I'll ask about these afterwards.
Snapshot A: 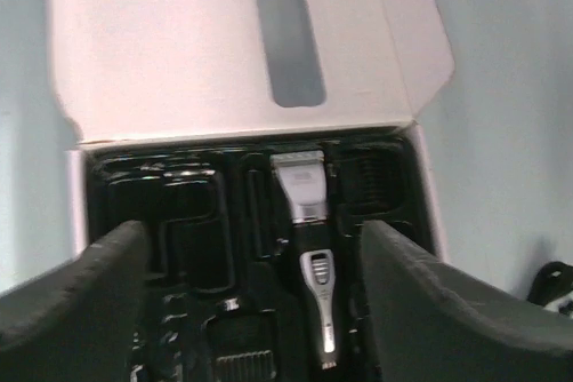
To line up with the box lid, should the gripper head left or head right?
left

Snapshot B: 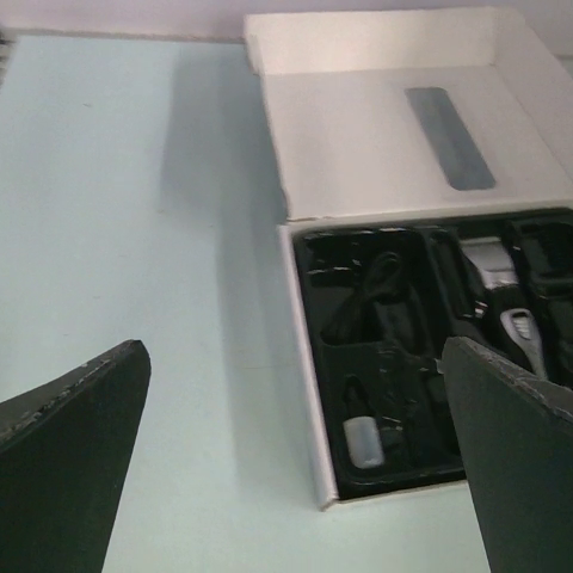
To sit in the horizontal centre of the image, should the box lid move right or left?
left

